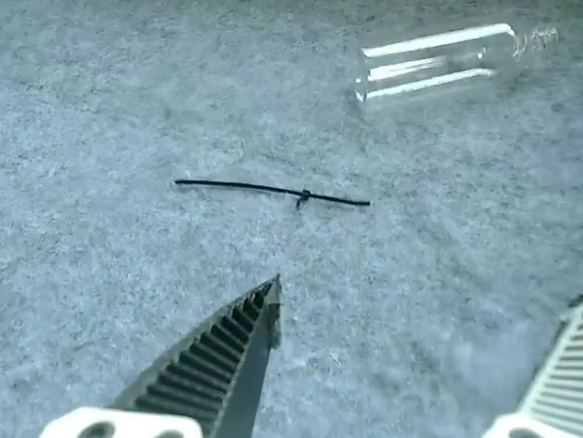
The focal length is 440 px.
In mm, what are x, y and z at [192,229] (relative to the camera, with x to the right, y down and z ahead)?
(-53, 5, 234)

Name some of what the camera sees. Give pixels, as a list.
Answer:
- thin black cable tie [304,195]

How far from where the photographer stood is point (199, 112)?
280mm

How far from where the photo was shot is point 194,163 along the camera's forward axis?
0.259 metres

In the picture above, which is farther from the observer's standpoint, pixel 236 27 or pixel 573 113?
pixel 236 27

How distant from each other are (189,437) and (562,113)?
0.256 m

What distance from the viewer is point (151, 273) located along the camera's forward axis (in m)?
0.224

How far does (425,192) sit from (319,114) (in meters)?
0.082

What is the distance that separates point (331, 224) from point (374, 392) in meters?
0.083

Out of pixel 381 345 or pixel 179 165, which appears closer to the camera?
pixel 381 345

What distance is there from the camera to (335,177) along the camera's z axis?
24.0 centimetres

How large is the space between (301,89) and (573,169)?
15.8 cm

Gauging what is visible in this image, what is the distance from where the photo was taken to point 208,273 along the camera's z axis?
0.219 meters

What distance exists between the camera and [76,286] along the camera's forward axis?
8.86 inches

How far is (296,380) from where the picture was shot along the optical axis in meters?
0.186

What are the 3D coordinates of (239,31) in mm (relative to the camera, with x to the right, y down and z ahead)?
(-37, -134, 319)

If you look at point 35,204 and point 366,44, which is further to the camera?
point 366,44

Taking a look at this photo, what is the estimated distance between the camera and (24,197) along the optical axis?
262mm
